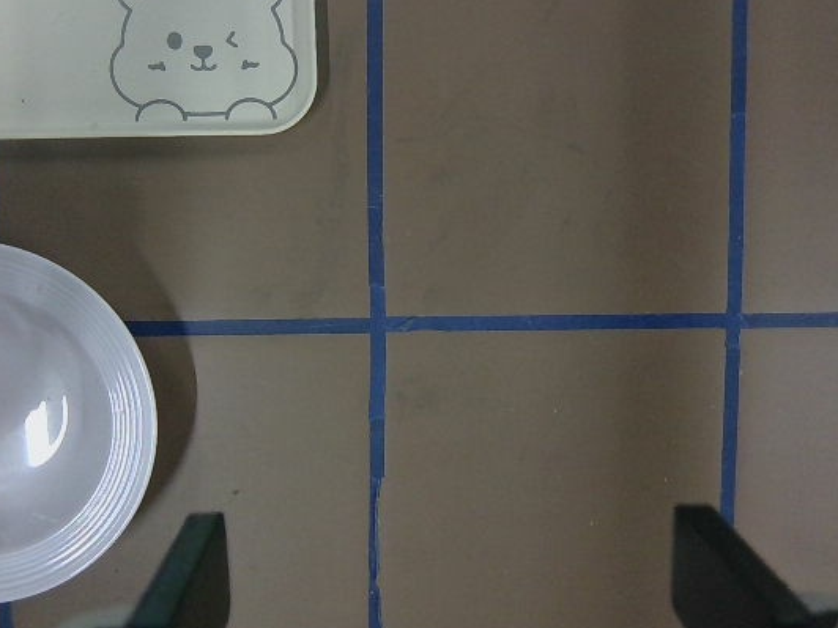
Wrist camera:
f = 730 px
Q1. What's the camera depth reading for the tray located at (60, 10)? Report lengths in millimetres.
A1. about 453 millimeters

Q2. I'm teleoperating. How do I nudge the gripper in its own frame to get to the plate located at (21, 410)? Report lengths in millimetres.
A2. 248 millimeters to the left, 71 millimeters down, 300 millimeters forward

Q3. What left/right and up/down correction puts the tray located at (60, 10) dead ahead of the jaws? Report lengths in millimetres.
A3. 217 millimeters to the left, 180 millimeters up

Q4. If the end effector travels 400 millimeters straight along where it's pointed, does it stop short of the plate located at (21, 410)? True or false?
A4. false

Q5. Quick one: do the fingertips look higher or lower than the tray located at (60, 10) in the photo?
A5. lower

